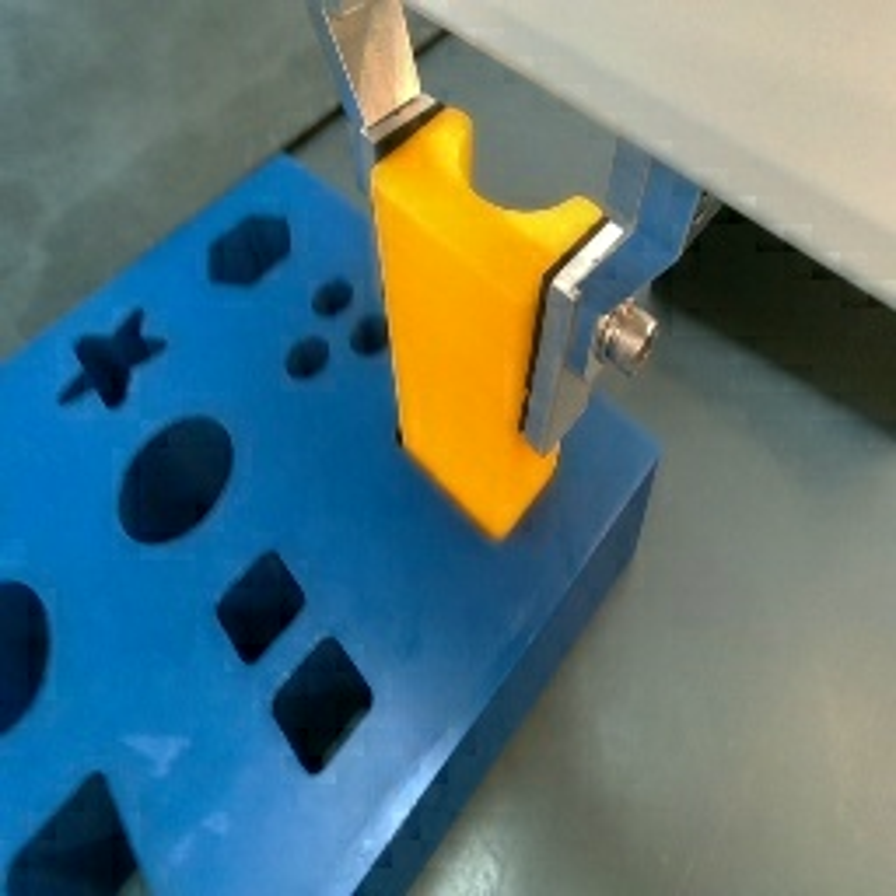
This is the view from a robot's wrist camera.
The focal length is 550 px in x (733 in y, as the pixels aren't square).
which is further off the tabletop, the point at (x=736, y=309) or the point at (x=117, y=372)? point at (x=117, y=372)
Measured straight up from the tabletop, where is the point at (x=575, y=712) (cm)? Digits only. 0.0
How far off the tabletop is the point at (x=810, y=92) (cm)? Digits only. 17.2
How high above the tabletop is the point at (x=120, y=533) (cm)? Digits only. 4.5
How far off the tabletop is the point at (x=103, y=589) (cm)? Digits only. 4.6
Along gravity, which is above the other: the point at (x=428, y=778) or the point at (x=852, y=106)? point at (x=852, y=106)
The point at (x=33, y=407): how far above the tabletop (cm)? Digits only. 4.5
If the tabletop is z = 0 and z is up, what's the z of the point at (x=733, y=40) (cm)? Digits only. 17.4
